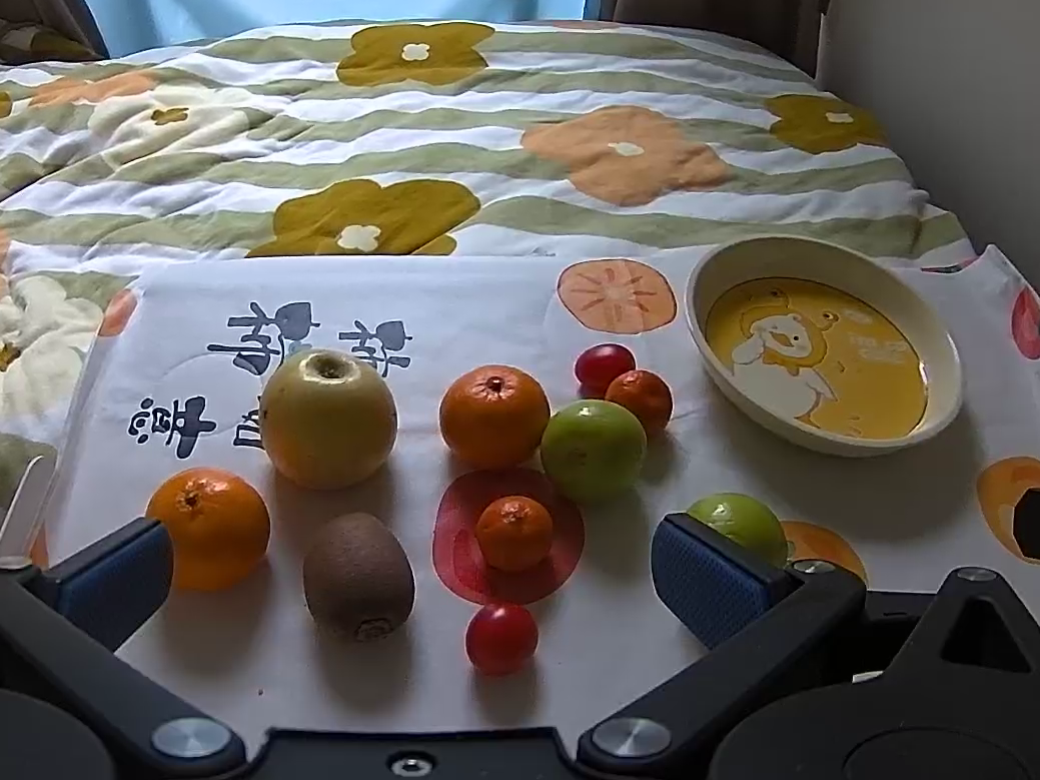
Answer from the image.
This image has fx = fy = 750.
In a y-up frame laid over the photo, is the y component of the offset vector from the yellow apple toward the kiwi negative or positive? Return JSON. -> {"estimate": "negative"}
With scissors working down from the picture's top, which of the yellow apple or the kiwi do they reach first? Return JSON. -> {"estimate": "the yellow apple"}
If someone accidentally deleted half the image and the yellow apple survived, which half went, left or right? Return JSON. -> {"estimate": "right"}
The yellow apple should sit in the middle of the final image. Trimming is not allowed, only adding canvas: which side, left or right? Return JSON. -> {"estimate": "left"}
